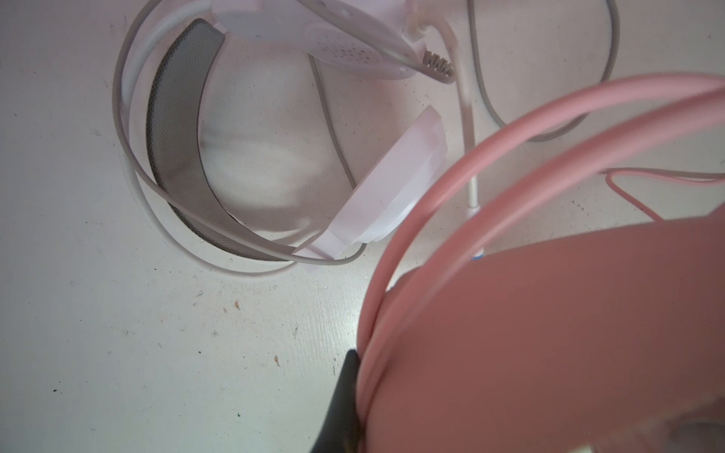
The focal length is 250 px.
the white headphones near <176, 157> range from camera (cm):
19
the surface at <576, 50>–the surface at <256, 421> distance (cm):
44
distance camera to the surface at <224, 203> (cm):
22
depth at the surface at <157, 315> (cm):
24
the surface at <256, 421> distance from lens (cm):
26
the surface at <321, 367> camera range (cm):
25
